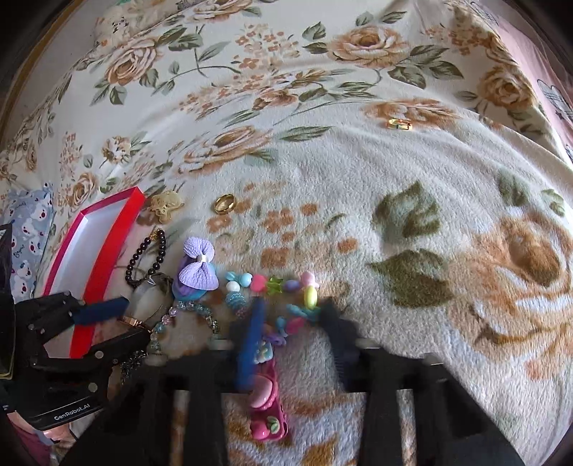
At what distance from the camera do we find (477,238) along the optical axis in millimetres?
114

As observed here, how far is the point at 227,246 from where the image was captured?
175mm

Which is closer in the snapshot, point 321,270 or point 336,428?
point 336,428

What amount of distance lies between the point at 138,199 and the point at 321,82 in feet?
1.262

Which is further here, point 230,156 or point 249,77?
point 249,77

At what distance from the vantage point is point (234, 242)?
17.5 centimetres

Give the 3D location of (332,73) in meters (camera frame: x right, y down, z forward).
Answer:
(0.087, -0.358, 0.350)

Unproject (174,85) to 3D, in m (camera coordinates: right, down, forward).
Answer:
(-0.276, -0.379, 0.365)

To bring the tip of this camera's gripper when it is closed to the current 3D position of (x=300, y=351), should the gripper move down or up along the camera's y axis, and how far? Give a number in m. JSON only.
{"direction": "down", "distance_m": 0.020}

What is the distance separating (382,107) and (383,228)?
8.82 inches

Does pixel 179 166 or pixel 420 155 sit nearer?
pixel 420 155

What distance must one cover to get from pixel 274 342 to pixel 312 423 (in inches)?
1.96

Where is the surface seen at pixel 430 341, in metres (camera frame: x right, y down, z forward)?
(0.072, 0.049, 0.089)

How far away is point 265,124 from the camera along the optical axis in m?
0.286

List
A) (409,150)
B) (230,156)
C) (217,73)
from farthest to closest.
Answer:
1. (217,73)
2. (230,156)
3. (409,150)

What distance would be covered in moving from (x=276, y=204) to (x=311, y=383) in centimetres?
13.9

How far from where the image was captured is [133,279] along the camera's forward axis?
190mm

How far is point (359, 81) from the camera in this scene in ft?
1.052

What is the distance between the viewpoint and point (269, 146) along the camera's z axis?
0.798 ft

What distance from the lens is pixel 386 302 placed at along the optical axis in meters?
0.112

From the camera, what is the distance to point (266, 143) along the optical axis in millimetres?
249

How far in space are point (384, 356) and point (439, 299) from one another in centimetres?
5.8

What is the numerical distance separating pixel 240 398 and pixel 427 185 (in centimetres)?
19.8

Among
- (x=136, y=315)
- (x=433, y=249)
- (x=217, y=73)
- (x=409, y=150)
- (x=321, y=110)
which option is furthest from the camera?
(x=217, y=73)

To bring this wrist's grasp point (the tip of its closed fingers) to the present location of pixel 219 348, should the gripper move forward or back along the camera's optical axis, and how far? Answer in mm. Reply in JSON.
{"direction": "back", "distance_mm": 45}

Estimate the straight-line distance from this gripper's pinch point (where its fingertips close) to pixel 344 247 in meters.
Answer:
0.050

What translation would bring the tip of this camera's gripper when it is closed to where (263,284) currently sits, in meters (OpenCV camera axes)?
(-0.019, -0.012, 0.012)
